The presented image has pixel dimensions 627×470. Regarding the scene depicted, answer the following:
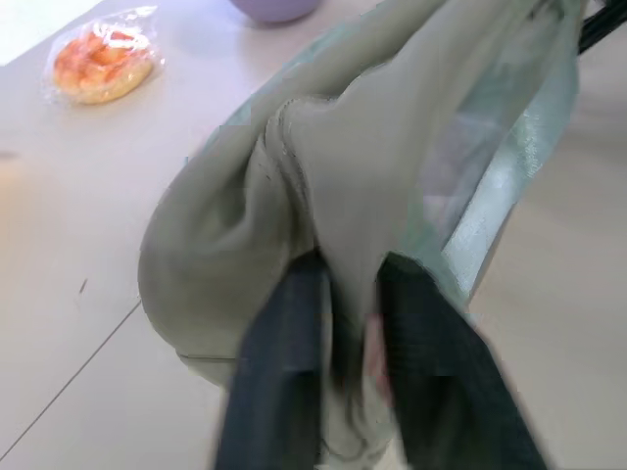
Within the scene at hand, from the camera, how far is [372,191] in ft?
0.247

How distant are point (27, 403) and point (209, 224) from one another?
21.6cm

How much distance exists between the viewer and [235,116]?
0.102 meters

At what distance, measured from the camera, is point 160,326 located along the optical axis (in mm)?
104

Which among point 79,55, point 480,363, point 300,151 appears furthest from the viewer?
point 79,55

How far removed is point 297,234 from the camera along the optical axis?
0.092 meters

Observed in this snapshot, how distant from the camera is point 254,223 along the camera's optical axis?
0.093 metres

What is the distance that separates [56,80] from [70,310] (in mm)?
266

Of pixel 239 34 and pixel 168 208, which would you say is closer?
pixel 168 208

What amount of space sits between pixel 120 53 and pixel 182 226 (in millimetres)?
376

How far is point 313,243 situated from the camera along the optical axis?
87 millimetres

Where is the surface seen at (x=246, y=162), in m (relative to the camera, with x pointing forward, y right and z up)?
(0.097, -0.017, 0.019)

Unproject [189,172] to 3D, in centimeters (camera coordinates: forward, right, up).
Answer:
(9.8, -3.2, 1.6)

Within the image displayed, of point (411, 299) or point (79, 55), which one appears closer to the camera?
point (411, 299)

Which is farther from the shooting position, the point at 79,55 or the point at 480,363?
the point at 79,55

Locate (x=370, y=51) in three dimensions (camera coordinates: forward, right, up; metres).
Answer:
(0.099, 0.015, 0.048)

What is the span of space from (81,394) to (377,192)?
0.231 meters

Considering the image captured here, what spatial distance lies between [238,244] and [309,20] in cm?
40.5

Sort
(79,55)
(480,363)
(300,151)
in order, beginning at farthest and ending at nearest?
1. (79,55)
2. (300,151)
3. (480,363)

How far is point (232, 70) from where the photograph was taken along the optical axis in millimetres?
390

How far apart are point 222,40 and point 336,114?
1.327 feet

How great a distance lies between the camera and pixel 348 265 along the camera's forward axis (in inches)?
3.10

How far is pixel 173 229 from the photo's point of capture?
9.4 cm
